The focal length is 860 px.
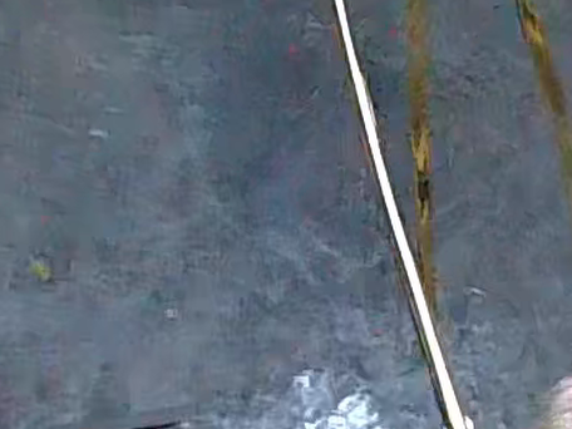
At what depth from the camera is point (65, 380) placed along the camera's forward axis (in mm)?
586

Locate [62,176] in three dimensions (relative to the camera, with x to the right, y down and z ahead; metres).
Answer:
(-0.158, -0.026, 0.648)

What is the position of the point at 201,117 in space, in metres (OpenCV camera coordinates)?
(-0.062, -0.072, 0.668)

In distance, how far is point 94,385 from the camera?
0.585 metres

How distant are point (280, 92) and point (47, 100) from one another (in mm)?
171

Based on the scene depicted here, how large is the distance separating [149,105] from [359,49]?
6.53 inches

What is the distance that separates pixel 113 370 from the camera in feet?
1.936

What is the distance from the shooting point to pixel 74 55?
0.686 metres

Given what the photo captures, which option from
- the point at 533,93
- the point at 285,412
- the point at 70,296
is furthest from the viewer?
the point at 533,93

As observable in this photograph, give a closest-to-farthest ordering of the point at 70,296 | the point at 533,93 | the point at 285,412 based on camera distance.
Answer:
the point at 285,412 < the point at 70,296 < the point at 533,93

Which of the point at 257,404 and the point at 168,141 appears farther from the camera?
the point at 168,141

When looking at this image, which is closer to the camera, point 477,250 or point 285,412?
point 285,412

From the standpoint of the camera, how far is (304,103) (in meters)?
0.670

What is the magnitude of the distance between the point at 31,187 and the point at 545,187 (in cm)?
37.5

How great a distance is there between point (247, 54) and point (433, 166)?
16.9 centimetres

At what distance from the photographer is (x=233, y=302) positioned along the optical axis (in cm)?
61.1

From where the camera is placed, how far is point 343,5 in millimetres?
695

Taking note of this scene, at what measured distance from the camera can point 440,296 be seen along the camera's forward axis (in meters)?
0.598

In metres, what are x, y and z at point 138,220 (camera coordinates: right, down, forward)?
(-0.104, 0.005, 0.638)

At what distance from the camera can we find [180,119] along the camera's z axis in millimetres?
667

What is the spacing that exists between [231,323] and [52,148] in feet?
0.608

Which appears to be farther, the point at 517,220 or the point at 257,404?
the point at 517,220

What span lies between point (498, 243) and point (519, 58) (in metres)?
0.166
